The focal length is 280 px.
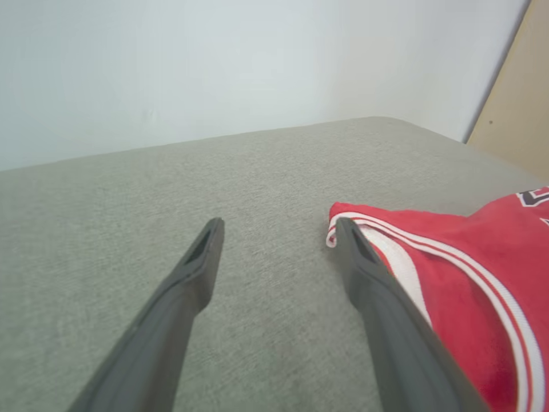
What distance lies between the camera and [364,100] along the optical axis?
72.7 centimetres

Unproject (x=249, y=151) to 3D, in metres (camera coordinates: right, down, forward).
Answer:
(-0.030, -0.065, 0.337)

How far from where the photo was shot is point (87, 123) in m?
0.429

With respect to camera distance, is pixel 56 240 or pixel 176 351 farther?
pixel 56 240

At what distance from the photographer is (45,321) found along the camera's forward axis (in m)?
0.135

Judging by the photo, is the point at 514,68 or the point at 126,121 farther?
the point at 514,68

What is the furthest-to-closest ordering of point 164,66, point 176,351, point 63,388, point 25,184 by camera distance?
point 164,66, point 25,184, point 63,388, point 176,351

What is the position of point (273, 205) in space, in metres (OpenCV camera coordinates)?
(-0.001, -0.001, 0.239)

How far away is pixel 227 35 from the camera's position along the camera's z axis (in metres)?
0.482

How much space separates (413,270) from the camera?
176 mm

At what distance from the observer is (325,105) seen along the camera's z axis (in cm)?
67.0

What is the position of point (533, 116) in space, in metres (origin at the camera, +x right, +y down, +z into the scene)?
(0.872, -0.303, 0.891)

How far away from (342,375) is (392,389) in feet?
0.271

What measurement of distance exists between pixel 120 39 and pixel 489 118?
3.910ft

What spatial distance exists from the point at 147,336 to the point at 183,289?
0.051 feet

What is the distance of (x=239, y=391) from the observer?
12.1cm

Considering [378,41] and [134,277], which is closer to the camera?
[134,277]

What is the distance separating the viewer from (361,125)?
480 millimetres

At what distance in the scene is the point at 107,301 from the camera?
0.149m

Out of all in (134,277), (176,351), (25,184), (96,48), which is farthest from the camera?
(96,48)

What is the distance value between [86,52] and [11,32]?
0.085 m

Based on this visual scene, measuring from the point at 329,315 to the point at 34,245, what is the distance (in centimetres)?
19.7

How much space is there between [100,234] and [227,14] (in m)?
0.441
